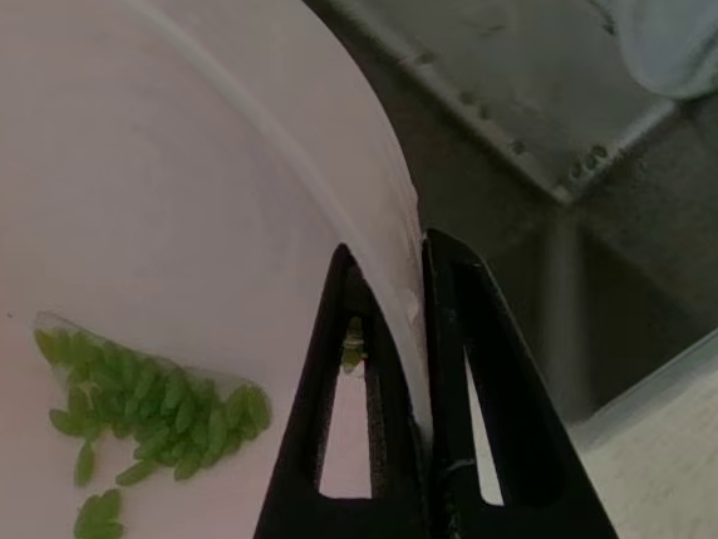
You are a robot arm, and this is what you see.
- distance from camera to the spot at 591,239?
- 475 mm.
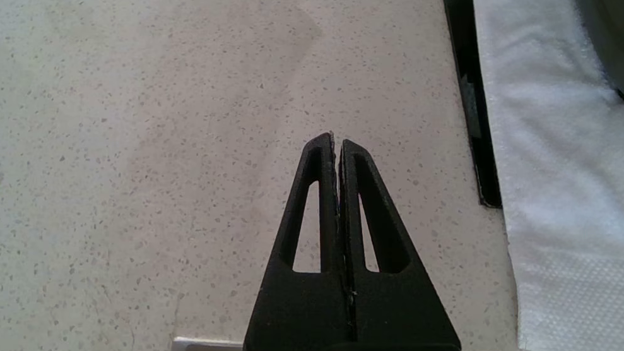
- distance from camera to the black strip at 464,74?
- 326 mm.
